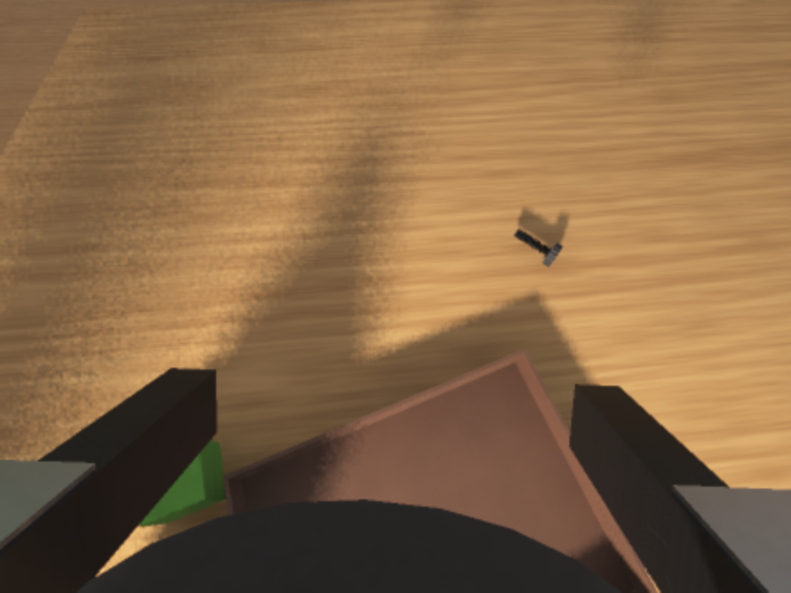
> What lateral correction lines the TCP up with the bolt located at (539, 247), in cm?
10.2 centimetres right to line up with the bolt located at (539, 247).
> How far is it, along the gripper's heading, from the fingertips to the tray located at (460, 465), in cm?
10.4 centimetres along the approach axis.
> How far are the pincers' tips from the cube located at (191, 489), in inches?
The cube located at (191, 489) is 6.1 inches away.
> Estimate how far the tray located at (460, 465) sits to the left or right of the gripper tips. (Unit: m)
Estimate: 0.033 metres right.
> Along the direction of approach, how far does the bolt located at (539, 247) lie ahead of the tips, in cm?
Something like 18.8 centimetres.
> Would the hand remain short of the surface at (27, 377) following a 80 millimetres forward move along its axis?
yep
